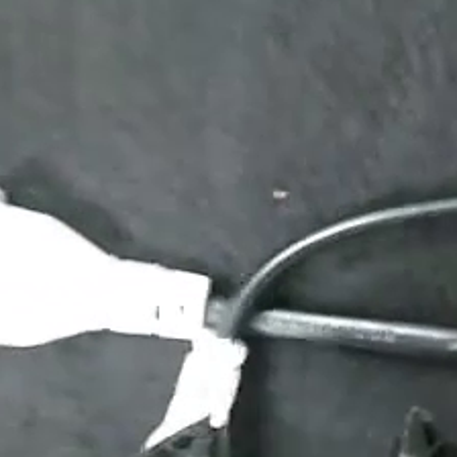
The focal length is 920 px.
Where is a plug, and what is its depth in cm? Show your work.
Position in the image: (23, 282)
Edge pixels: (22, 208), (31, 346)
Span in the image = √((31 - 22)² + (346 - 208)²) = 138 px
Actual span ≈ 2.1 cm
Depth = focal length · actual span / span in the image = 920 · 2.1 / 138 = 14.0 cm
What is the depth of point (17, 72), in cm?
13.8
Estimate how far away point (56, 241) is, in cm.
13.7
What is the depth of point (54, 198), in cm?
14.3
